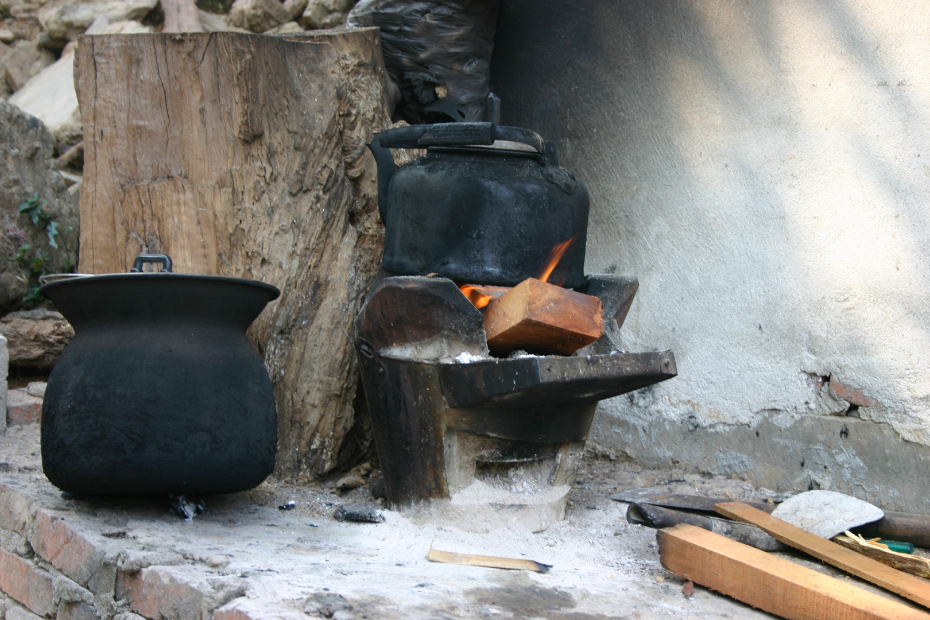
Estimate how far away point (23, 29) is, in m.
5.004
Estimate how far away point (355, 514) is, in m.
2.268
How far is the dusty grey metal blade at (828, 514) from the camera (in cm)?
224.4
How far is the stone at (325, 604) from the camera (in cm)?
146.0
